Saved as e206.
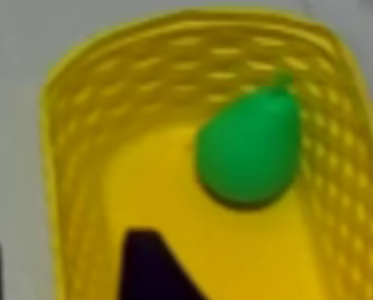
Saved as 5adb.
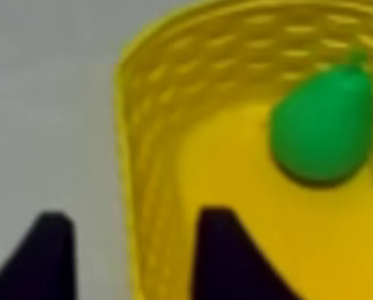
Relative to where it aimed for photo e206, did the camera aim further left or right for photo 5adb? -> left
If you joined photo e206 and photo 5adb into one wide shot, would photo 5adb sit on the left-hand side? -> yes
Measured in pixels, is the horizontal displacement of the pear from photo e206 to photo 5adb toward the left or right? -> right
